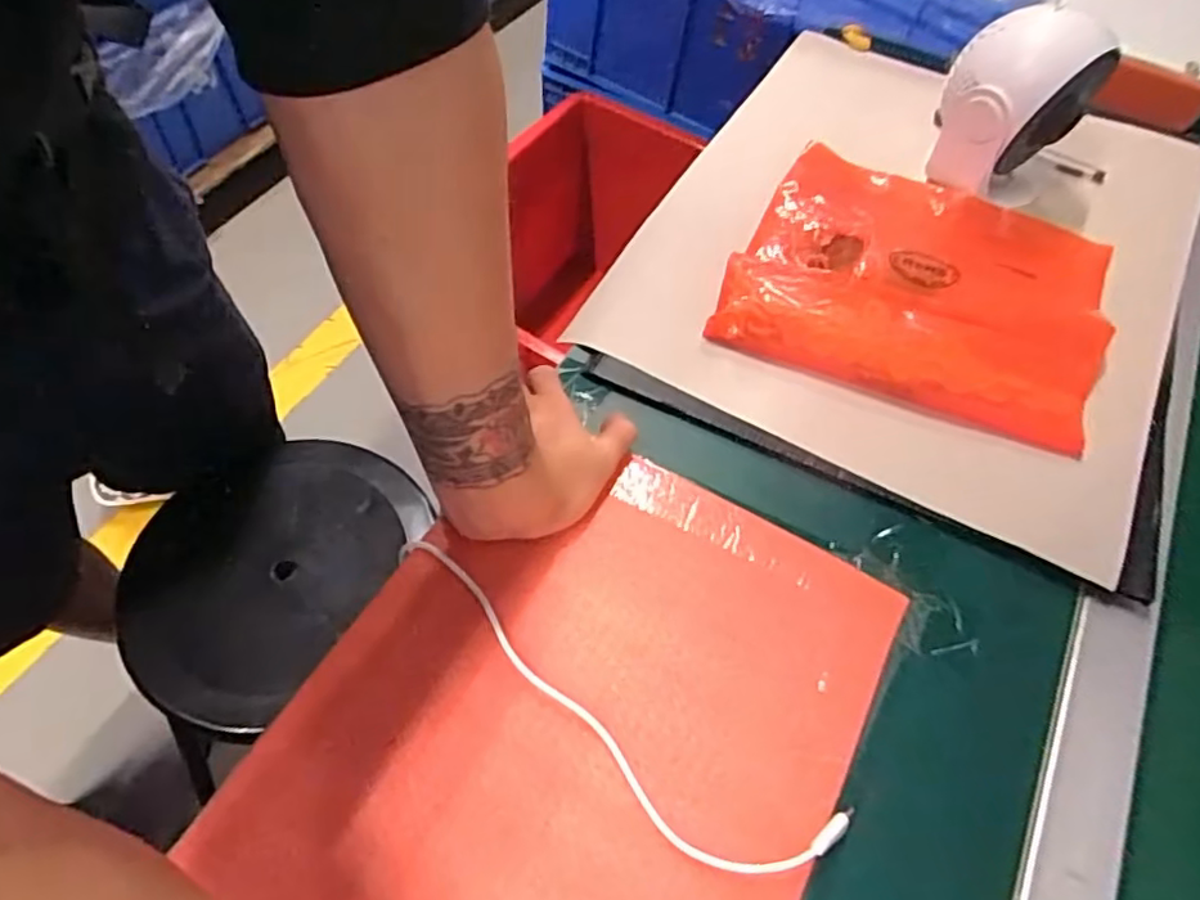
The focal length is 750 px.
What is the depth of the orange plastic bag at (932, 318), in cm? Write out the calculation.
Endpoints: (734, 252), (1101, 374)
Actual span ~ 28.5 cm
Span in pixels = sqrt((1101 - 734)**2 + (374 - 252)**2) = 387 px
Distance from the camera = focal length * actual span / span in pixels = 750 * 28.5 / 387 = 55.2 cm
